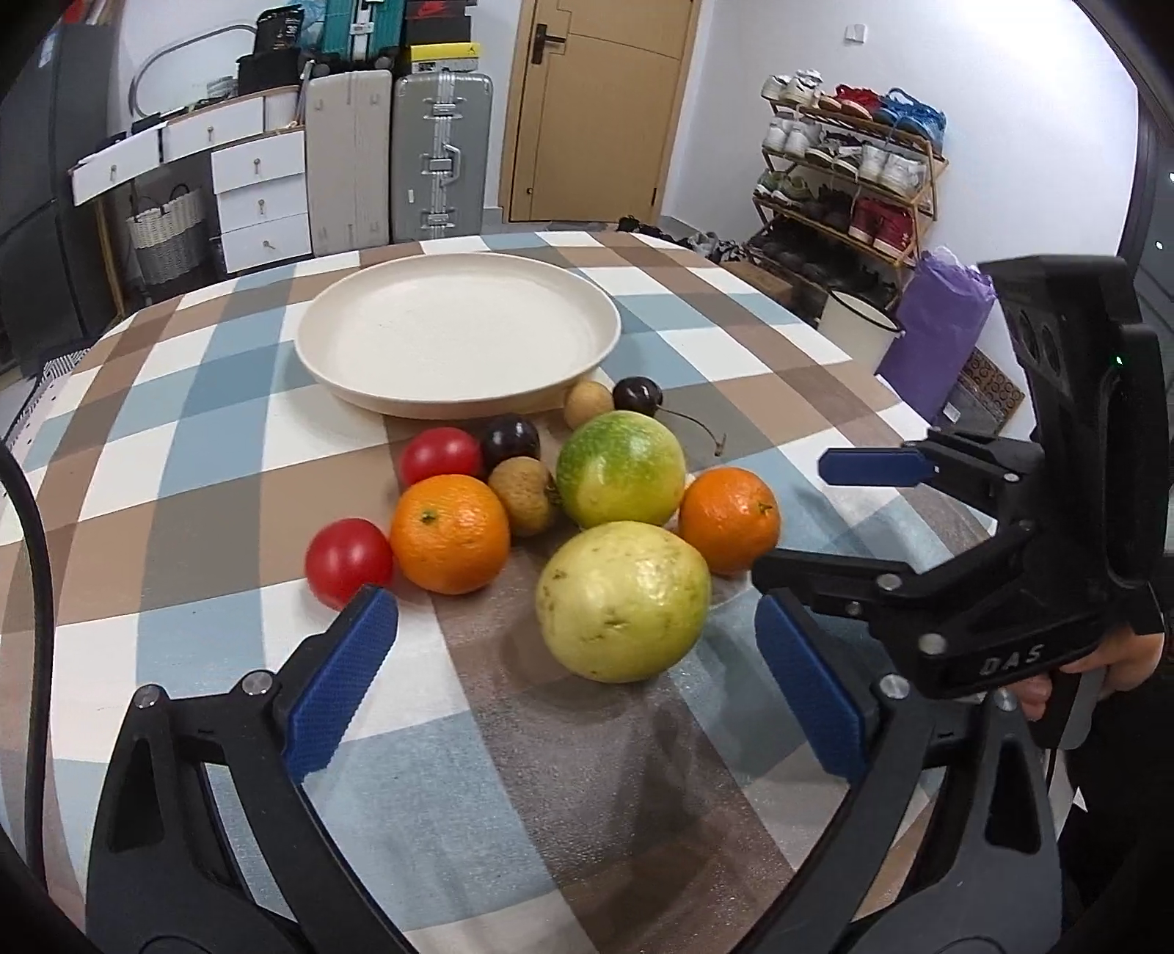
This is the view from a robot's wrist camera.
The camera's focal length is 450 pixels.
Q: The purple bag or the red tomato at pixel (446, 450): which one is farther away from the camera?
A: purple bag
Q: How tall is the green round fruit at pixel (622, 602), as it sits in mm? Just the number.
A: 47
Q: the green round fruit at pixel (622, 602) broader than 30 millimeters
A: yes
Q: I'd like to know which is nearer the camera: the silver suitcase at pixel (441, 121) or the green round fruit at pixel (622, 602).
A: green round fruit
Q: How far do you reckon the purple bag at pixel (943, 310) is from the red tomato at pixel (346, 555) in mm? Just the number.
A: 1413
